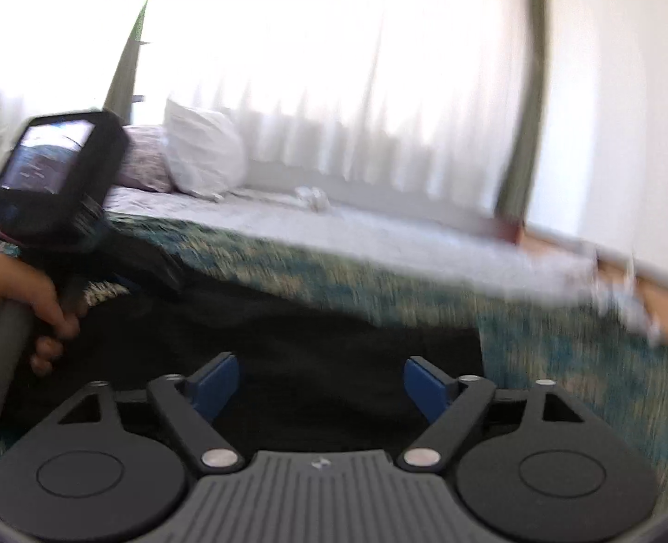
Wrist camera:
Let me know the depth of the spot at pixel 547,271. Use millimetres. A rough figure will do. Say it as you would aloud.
nine hundred forty-eight millimetres

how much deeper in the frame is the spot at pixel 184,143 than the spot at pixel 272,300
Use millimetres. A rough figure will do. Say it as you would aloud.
six hundred eighty-two millimetres

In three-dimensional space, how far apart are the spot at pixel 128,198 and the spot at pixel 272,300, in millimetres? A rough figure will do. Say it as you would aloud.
seven hundred eight millimetres

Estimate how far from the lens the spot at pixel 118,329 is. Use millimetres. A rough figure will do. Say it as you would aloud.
two hundred five millimetres

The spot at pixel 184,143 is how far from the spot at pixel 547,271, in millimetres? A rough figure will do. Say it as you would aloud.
one thousand two hundred twenty-one millimetres

